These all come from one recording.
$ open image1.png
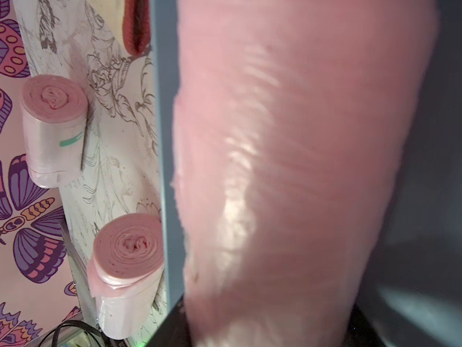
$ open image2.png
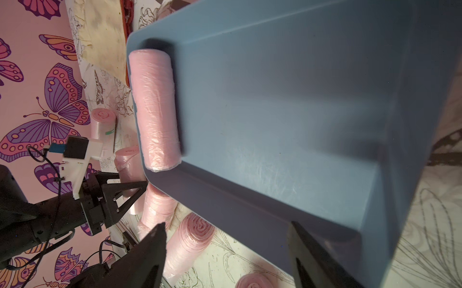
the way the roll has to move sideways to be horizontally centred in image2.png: right.
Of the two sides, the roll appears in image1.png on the left.
